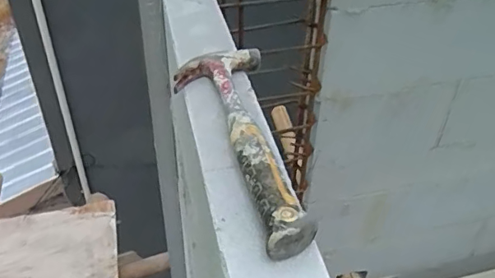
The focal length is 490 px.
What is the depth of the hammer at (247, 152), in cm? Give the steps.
Opposite edges: (210, 53), (279, 260)
Real size parallel to the image plane ≈ 19.8 cm
Size in pixels = √((279 − 210)² + (260 − 53)²) = 218 px
Distance = focal length × real size / size in pixels = 490 × 19.8 / 218 = 44.5 cm
